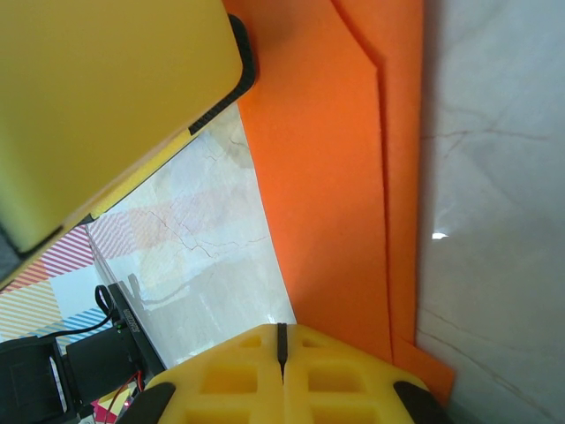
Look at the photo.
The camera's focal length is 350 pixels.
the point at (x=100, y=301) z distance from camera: 42 cm
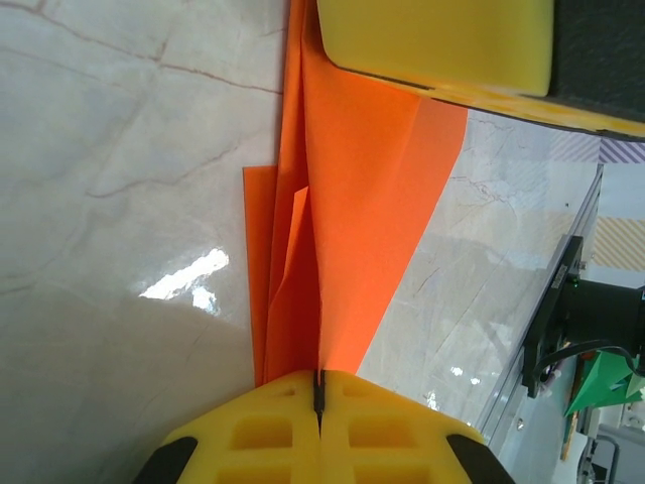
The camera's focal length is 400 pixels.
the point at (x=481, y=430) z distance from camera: 25 cm
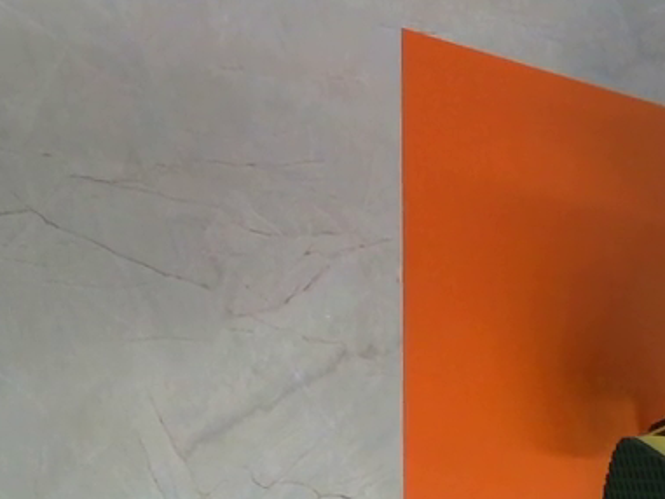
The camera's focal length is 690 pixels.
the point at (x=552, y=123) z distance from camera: 31 cm
